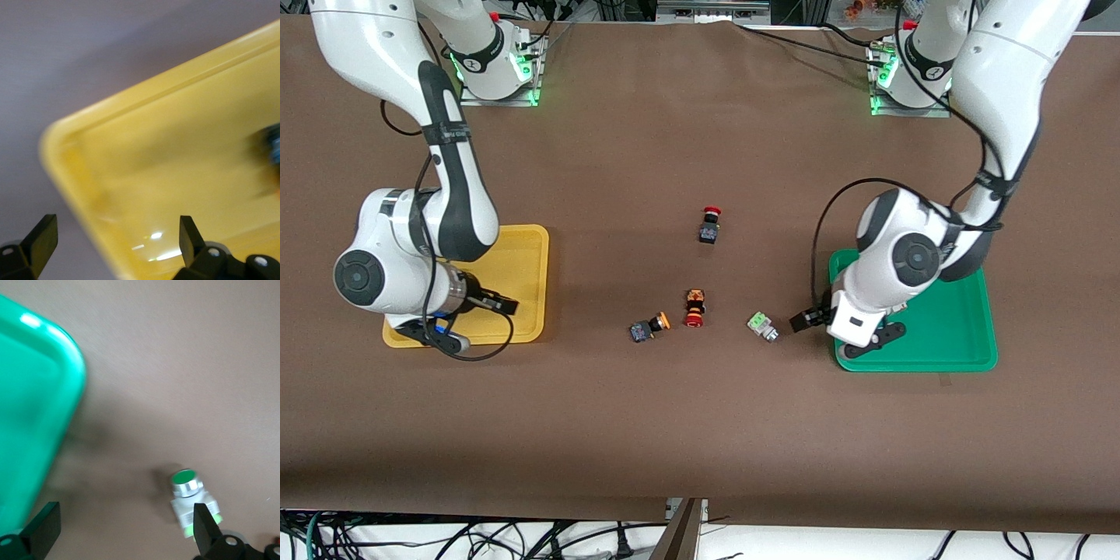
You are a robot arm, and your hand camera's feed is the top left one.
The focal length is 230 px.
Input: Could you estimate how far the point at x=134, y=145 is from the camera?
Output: 24.0 centimetres
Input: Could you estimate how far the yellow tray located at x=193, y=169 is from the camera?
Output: 25.0 centimetres
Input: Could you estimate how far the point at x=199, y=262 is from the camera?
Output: 10.0 centimetres
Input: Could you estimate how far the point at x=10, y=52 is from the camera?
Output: 21.0 centimetres
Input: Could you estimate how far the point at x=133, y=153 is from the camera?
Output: 24.3 centimetres
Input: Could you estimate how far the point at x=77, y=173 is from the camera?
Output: 22.9 centimetres
